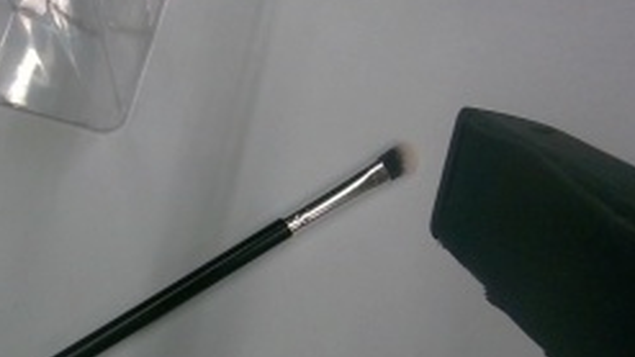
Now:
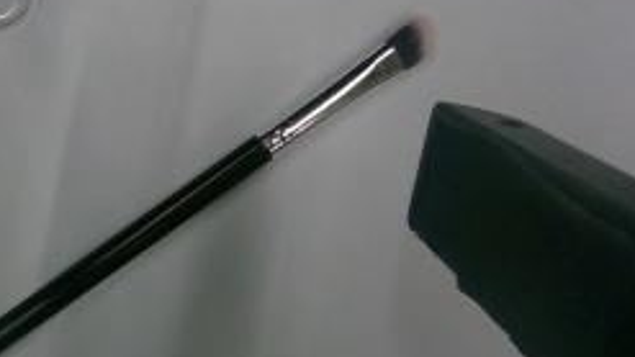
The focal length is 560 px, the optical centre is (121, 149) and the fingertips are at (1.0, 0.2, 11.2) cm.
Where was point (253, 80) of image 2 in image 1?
[280, 179]
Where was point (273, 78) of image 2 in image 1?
[296, 178]
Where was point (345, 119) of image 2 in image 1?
[348, 211]
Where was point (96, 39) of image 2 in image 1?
[171, 144]
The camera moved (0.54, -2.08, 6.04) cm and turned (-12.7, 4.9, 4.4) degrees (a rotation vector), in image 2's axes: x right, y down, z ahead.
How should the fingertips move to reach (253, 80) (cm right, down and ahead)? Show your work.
Match in image 1: (280, 179)
Lens distortion: small
Without the rotation = (280, 179) rotated by (12.7, -4.9, -4.4) degrees = (228, 44)
Parallax in y = 44 - 80 = -36 px
Pixels from centre = 44 - 149 = -105 px
Depth = (focal length × move down - pixels from centre × move ahead) / parallax = (560 × (-2.08) - (-105) × 6.04) / (-36) = (-1164.8 - (-634.2)) / (-36) = -530.6 / (-36) = 14.7 cm
Right of the camera = (x - centre x) × depth / focal length = (253 - 121) × 14.7 / 560 = 3.5 cm
Down from the camera = (y - centre y) × depth / focal length = (80 - 149) × 14.7 / 560 = -1.8 cm
Offset = (right, down, depth) - fingertips = (3.5, -1.8, 14.7) - (1.0, 0.2, 11.2) = (2.5, -2.0, 3.5) cm
Would closing now pinch that exact spot? no
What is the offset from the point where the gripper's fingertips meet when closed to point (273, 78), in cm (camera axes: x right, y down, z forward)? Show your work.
Match in image 1: (296, 178)
Lens distortion: small
Without the rotation = (296, 178) rotated by (12.7, -4.9, -4.4) degrees = (244, 42)
Parallax in y = 42 - 78 = -36 px
Pixels from centre = 42 - 149 = -107 px
Depth = (focal length × move down - pixels from centre × move ahead) / parallax = (560 × (-2.08) - (-107) × 6.04) / (-36) = (-1164.8 - (-646.28)) / (-36) = -518.52 / (-36) = 14.4 cm
Right of the camera = (x - centre x) × depth / focal length = (273 - 121) × 14.4 / 560 = 3.9 cm
Down from the camera = (y - centre y) × depth / focal length = (78 - 149) × 14.4 / 560 = -1.8 cm
Offset = (right, down, depth) - fingertips = (3.9, -1.8, 14.4) - (1.0, 0.2, 11.2) = (2.9, -2.0, 3.2) cm
Would closing now pinch that exact spot? no
